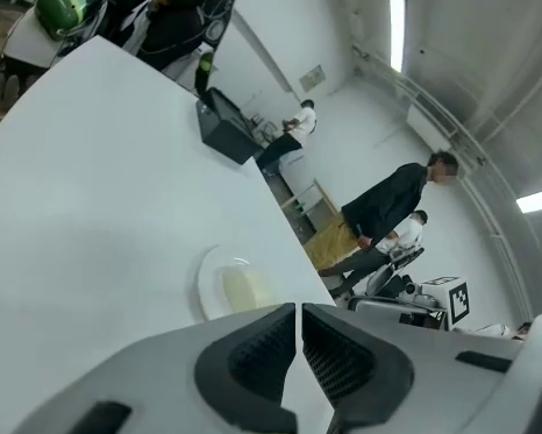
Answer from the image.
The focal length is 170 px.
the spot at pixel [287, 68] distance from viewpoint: 268.3 cm.
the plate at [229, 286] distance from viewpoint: 22.3 cm.
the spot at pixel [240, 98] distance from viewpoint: 299.1 cm.
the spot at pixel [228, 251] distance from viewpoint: 26.5 cm.
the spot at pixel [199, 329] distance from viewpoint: 7.5 cm.
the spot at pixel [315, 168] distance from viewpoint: 344.9 cm.
